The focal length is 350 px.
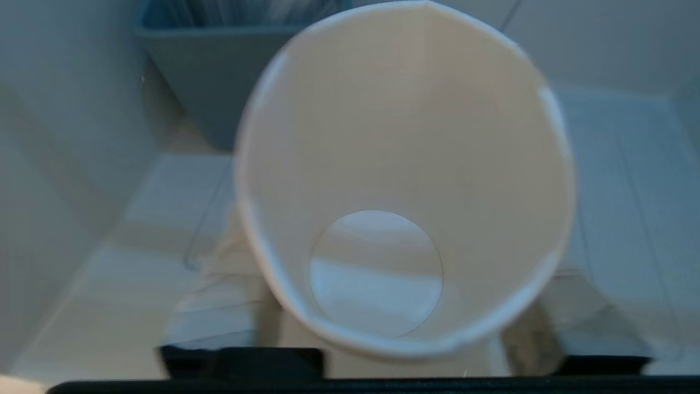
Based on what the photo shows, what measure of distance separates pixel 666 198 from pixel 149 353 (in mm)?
270

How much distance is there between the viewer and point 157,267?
17.3 cm

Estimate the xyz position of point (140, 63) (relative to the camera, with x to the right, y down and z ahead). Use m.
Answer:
(-0.103, -0.066, 0.171)

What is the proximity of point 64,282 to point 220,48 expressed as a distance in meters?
0.129

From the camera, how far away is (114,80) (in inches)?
6.34

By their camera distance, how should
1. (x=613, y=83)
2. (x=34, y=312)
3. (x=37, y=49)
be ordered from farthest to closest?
1. (x=613, y=83)
2. (x=34, y=312)
3. (x=37, y=49)

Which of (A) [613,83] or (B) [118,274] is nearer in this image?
(B) [118,274]

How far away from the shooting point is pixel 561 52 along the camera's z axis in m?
0.229

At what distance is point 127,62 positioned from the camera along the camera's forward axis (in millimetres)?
164

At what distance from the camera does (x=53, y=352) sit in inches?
6.05

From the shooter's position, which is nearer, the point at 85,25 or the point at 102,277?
the point at 85,25

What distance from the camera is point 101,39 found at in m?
0.149

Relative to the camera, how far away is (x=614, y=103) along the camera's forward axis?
0.230 metres

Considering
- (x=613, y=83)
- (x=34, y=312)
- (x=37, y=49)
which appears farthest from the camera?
(x=613, y=83)

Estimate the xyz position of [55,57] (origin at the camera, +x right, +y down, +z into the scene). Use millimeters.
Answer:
(-113, -54, 134)

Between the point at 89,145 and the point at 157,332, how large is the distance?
0.294 ft

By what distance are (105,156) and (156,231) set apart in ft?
0.143

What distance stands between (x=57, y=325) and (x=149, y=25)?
0.456ft

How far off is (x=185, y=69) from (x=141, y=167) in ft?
0.221

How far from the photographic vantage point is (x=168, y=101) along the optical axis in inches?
7.77

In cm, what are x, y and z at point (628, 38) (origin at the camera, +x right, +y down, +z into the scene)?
(17.0, -9.8, 21.4)

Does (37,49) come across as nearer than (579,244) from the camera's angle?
Yes

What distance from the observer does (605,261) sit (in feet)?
0.560
